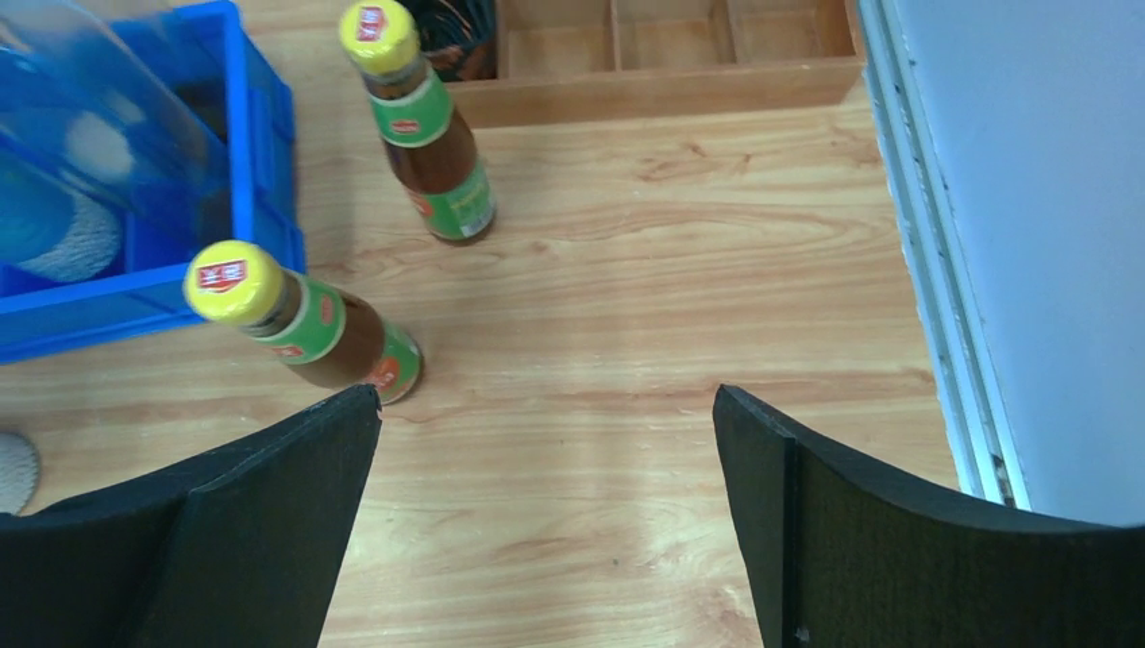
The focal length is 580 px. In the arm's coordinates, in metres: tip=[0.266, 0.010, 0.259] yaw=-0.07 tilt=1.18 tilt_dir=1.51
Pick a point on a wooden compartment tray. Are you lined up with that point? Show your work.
Wooden compartment tray: at (729, 57)
Spot straight below the gripper: (572, 465)
Error right in the picture ~ 0.118 m
Error up in the picture ~ 0.289 m
Picture right, in the arm's axes = (cos(yaw), sin(yaw)) = (cos(-0.07), sin(-0.07)) = (0.998, -0.070)
Picture up, in the arm's axes = (-sin(yaw), cos(yaw)) = (0.070, 0.998)
Move = error right * picture right + error up * picture up = 0.118 * (0.998, -0.070) + 0.289 * (0.070, 0.998) = (0.138, 0.280) m
Goal = tip + move = (0.266, 0.010) + (0.138, 0.280) = (0.404, 0.290) m
Distance to move = sqrt(0.138**2 + 0.280**2) = 0.312 m
Lined up (within 0.02 m)? 0.312 >= 0.02, so no
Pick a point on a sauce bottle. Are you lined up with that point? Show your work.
Sauce bottle: at (427, 135)
Spot straight below the gripper: (572, 465)
Error right in the picture ~ -0.071 m
Error up in the picture ~ 0.156 m
Picture right, in the arm's axes = (cos(yaw), sin(yaw)) = (cos(-0.07), sin(-0.07)) = (0.998, -0.070)
Picture up, in the arm's axes = (-sin(yaw), cos(yaw)) = (0.070, 0.998)
Move = error right * picture right + error up * picture up = -0.071 * (0.998, -0.070) + 0.156 * (0.070, 0.998) = (-0.060, 0.161) m
Goal = tip + move = (0.266, 0.010) + (-0.060, 0.161) = (0.206, 0.171) m
Distance to move = sqrt((-0.060)**2 + 0.161**2) = 0.172 m
Lined up (within 0.02 m)? 0.172 >= 0.02, so no
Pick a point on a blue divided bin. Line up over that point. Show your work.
Blue divided bin: at (57, 317)
Spot straight below the gripper: (572, 465)
Error right in the picture ~ -0.325 m
Error up in the picture ~ 0.086 m
Picture right, in the arm's axes = (cos(yaw), sin(yaw)) = (cos(-0.07), sin(-0.07)) = (0.998, -0.070)
Picture up, in the arm's axes = (-sin(yaw), cos(yaw)) = (0.070, 0.998)
Move = error right * picture right + error up * picture up = -0.325 * (0.998, -0.070) + 0.086 * (0.070, 0.998) = (-0.318, 0.109) m
Goal = tip + move = (0.266, 0.010) + (-0.318, 0.109) = (-0.052, 0.119) m
Distance to move = sqrt((-0.318)**2 + 0.109**2) = 0.336 m
Lined up before the move (within 0.02 m)? 0.336 >= 0.02, so no
